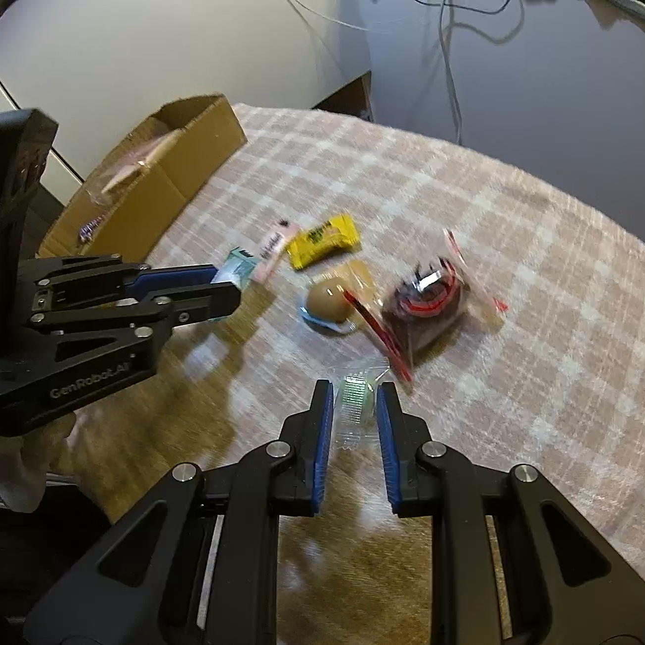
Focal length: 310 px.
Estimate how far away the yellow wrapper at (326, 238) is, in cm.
20.1
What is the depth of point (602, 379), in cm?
12.6
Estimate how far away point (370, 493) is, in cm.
13.2
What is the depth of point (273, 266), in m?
0.20
